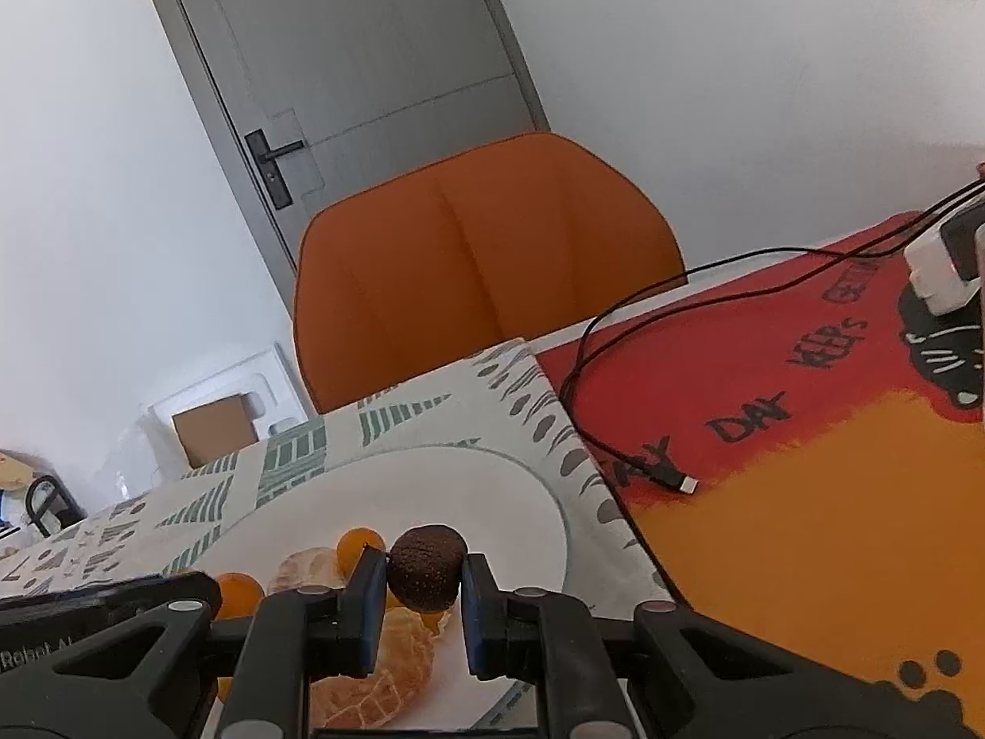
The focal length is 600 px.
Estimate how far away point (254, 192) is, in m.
1.50
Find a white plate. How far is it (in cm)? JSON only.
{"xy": [483, 495], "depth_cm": 27.3}
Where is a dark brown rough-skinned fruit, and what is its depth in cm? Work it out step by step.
Position in the image: (426, 559)
Endpoints: (414, 610), (434, 526)
Size in the image = √((434 - 414)² + (610 - 526)²) = 86 px
Real size ≈ 2.0 cm
Depth = focal length × real size / size in the image = 600 × 2.0 / 86 = 14.0 cm
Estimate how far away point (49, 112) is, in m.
1.31
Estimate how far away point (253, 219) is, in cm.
153.1
